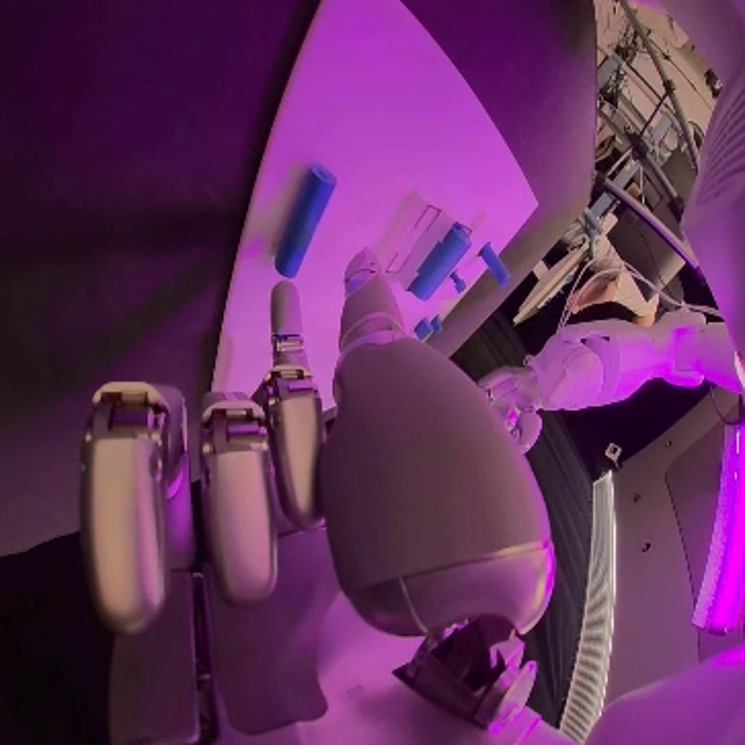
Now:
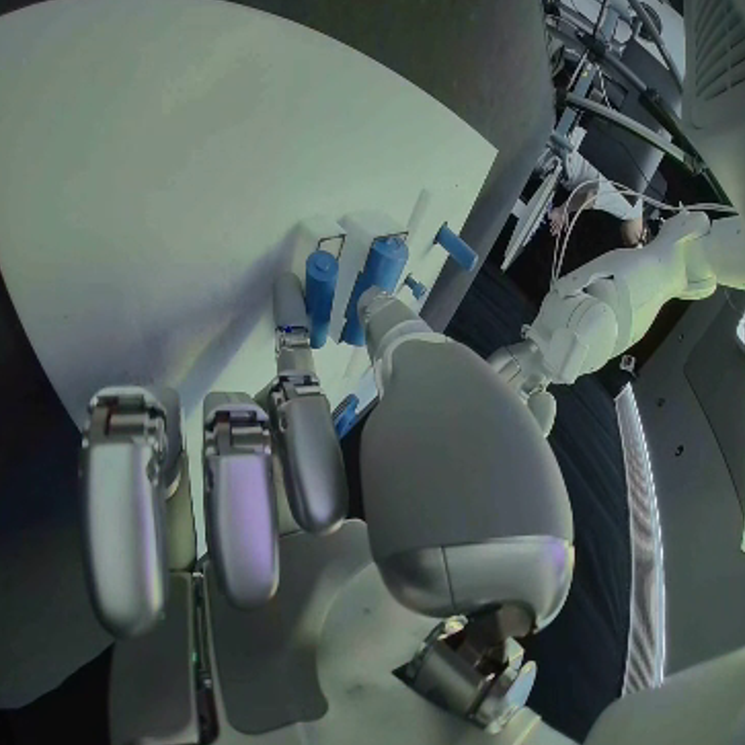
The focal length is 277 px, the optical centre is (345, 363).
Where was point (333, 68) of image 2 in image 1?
[466, 106]
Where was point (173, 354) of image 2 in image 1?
[320, 230]
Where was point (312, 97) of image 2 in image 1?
[452, 117]
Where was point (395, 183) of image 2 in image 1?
[469, 194]
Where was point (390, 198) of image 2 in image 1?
[464, 203]
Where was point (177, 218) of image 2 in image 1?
[370, 143]
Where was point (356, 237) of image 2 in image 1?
[444, 215]
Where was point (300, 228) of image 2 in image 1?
[415, 193]
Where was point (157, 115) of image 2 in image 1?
[391, 82]
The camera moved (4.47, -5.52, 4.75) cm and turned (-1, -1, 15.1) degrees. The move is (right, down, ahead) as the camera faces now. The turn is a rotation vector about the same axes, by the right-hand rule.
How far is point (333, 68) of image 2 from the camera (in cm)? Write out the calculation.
In image 1: (466, 106)
Lens distortion: too large to triangulate
Depth by eye ≈ 8.0 cm
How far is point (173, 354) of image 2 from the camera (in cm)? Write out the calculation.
In image 1: (320, 230)
Lens distortion: too large to triangulate
Depth by eye ≈ 10.4 cm
